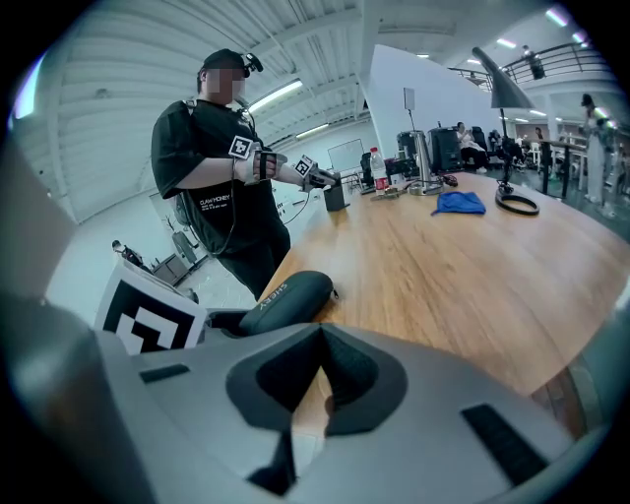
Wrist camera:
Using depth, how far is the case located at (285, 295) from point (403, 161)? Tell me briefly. Around 1.952 metres, point to point.
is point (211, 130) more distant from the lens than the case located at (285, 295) Yes.
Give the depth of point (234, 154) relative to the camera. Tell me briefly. Around 0.397 metres.
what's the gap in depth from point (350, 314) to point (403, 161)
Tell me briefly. My estimate is 1.236 metres.
